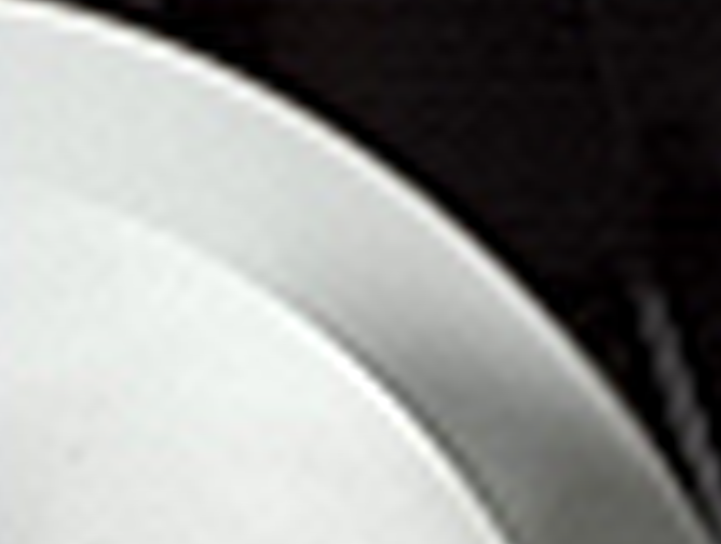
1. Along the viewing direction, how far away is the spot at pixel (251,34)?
about 56.4 cm
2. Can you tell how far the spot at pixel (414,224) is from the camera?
about 13.2 cm
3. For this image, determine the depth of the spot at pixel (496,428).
about 13.0 cm
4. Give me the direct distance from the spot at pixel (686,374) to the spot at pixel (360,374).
about 24.1 cm
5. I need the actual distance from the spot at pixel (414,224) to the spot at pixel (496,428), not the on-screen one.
about 2.3 cm
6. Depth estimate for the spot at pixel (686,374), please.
about 36.3 cm
